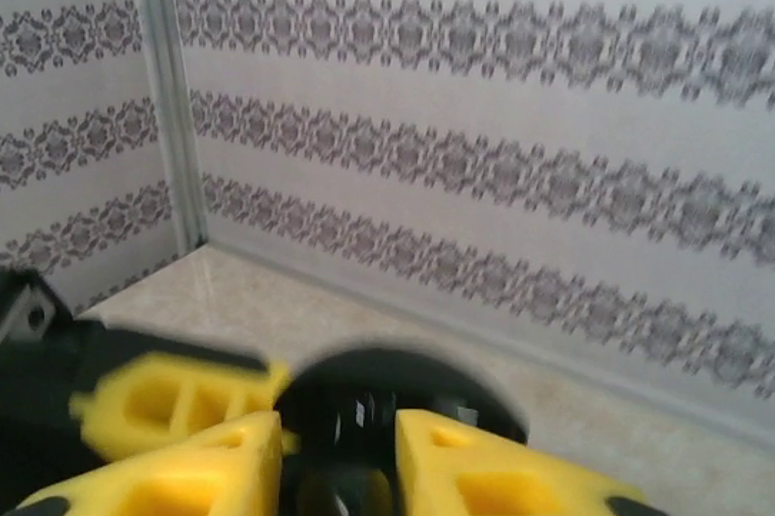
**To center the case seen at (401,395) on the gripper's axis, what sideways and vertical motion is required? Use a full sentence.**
To face the case seen at (401,395) head-on, the hand should translate 0.011 meters to the right and 0.002 meters up.

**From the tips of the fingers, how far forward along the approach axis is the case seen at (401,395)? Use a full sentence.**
Counting only the direction the gripper points, the case seen at (401,395) is ahead of the jaw tips by 0.008 meters.

